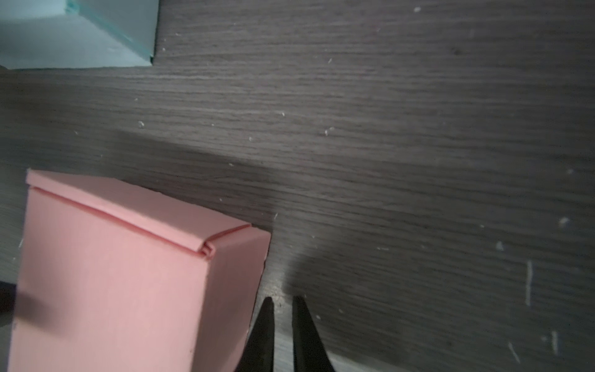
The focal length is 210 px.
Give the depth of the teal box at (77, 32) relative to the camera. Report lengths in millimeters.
104 mm
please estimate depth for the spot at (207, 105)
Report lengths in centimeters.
11.9 cm
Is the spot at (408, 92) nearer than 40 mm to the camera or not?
no
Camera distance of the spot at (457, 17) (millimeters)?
85 mm
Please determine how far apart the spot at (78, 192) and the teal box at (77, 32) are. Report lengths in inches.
3.0 in
